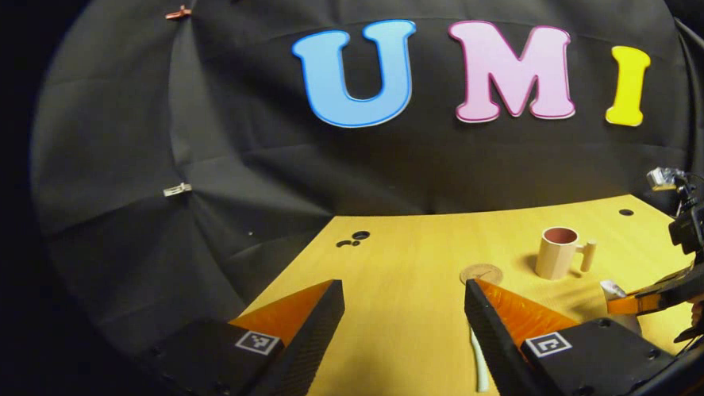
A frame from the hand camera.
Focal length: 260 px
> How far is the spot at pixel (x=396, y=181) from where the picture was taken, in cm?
74.1 cm
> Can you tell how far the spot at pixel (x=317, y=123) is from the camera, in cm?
68.2 cm
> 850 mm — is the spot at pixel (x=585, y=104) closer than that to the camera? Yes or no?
yes
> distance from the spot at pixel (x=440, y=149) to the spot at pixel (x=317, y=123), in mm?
353 mm
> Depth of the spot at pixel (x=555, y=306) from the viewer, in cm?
29.5 cm
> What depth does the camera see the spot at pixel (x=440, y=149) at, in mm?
643 mm
